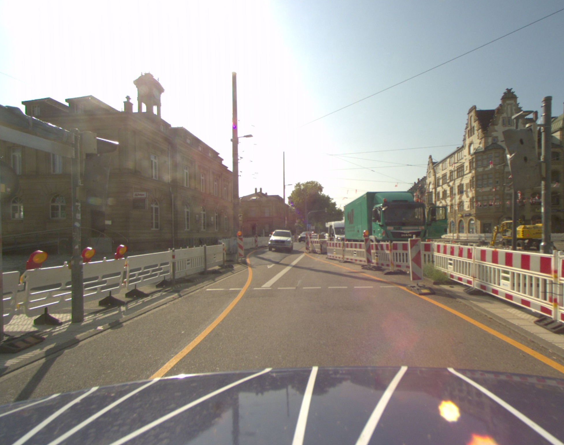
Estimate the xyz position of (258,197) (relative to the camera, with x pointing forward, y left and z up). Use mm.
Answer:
(71065, 5810, 6483)

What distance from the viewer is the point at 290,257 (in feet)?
59.1

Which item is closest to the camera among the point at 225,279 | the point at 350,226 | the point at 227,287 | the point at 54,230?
the point at 227,287

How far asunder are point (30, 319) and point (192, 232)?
24236 mm

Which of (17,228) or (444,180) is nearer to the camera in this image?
(17,228)

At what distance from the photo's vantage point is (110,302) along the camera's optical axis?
6.40 m

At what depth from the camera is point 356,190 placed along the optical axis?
80.6ft

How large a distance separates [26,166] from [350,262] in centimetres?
2611

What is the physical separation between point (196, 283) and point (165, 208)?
59.2ft

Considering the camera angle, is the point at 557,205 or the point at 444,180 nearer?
the point at 557,205

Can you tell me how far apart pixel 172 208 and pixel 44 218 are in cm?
871

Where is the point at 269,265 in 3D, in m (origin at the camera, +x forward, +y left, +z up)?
(13.77, 0.55, -2.26)

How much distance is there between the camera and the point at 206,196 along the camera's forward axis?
104 feet

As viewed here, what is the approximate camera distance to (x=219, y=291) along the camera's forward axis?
8.08 meters

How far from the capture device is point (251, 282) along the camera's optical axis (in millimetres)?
9283

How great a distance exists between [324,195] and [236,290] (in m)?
72.5

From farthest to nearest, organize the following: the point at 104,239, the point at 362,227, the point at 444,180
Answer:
the point at 444,180 → the point at 104,239 → the point at 362,227

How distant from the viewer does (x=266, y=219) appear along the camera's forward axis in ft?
226

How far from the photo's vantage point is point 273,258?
16.9m

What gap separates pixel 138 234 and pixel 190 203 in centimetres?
735

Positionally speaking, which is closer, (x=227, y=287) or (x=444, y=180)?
(x=227, y=287)

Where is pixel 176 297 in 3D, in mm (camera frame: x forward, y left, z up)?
(7495, 2799, -2044)

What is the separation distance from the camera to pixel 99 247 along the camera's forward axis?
19.7 m
